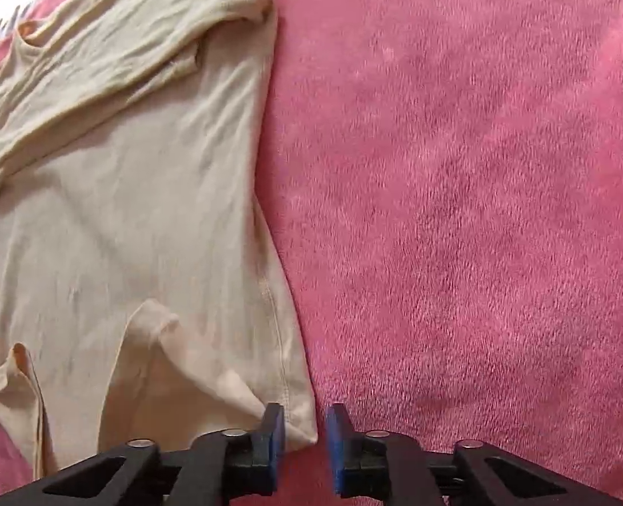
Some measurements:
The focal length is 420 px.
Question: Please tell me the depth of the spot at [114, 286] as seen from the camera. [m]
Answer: 0.250m

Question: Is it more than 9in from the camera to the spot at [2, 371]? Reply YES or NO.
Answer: YES

